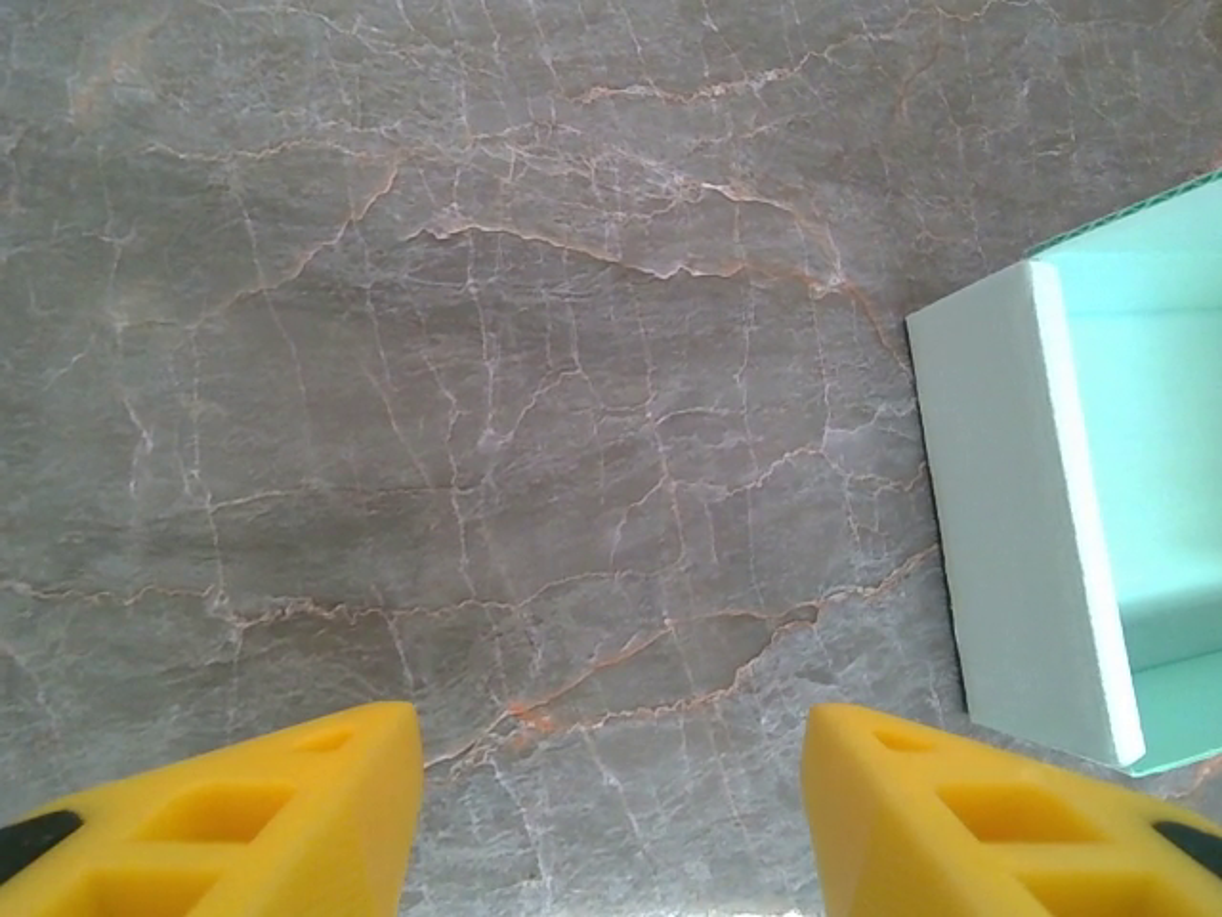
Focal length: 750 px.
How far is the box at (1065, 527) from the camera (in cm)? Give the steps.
Real size ≈ 10.6 cm
Edge pixels: (1065, 235), (1065, 749)
Size in the image = 749 - 235 = 514 px
Depth = focal length × real size / size in the image = 750 × 10.6 / 514 = 15.5 cm
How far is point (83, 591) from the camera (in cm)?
12.7
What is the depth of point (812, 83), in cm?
18.8
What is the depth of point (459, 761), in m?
0.144
